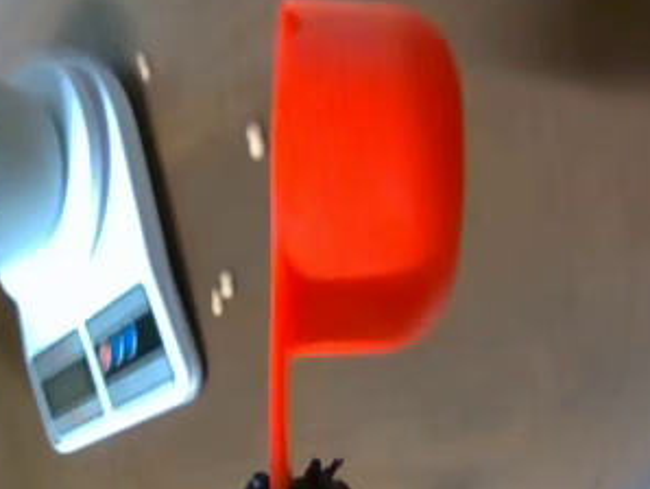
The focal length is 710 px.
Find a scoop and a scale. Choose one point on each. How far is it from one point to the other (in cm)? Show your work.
Scoop: at (365, 88), depth ~ 10.0 cm
Scale: at (114, 367), depth ~ 38.1 cm
Gap in the image plane ~ 12.2 cm
Depth gap = 38.1 - 10.0 = 28.1 cm
Distance = sqrt(gap in the image plane**2 + depth gap**2) = sqrt(12.2**2 + 28.1**2) = 30.6 cm
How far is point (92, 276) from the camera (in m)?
0.384
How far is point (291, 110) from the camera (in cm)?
9.8
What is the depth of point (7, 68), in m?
0.519
